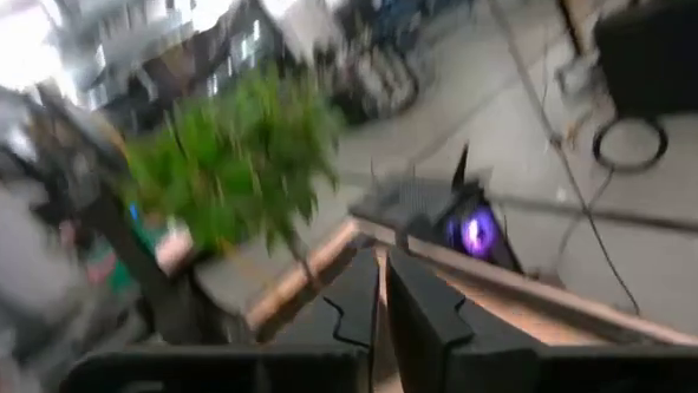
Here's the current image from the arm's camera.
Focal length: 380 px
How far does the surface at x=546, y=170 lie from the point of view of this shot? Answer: approx. 2.177 m
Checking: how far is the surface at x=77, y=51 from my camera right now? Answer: approx. 3.481 m
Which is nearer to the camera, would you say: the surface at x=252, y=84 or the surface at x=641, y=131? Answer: the surface at x=252, y=84
